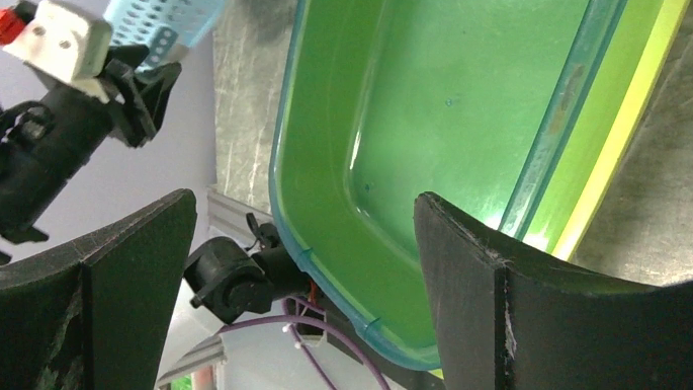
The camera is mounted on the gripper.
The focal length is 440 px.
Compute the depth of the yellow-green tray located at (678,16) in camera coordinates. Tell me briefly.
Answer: 7.6 inches, roughly.
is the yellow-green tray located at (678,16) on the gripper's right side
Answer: yes
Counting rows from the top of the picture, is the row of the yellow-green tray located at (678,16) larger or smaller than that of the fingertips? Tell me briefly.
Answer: The row number is smaller for the yellow-green tray located at (678,16).
